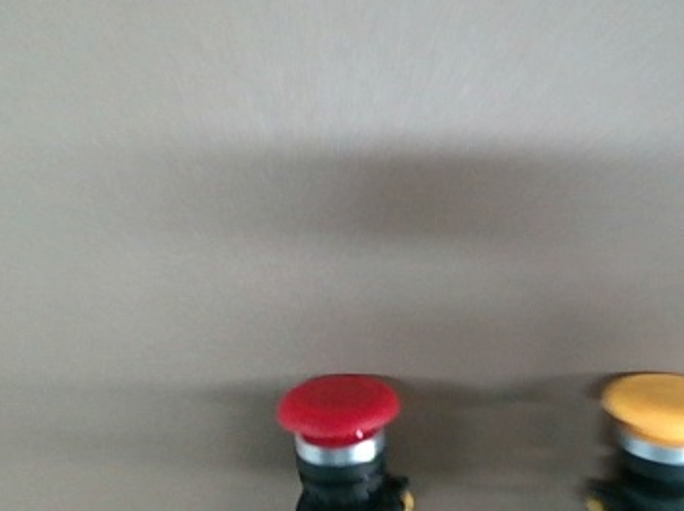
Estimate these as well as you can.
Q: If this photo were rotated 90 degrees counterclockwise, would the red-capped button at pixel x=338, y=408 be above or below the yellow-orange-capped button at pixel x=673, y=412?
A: Below.
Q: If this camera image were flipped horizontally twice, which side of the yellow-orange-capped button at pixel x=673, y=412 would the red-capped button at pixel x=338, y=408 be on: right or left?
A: Left.
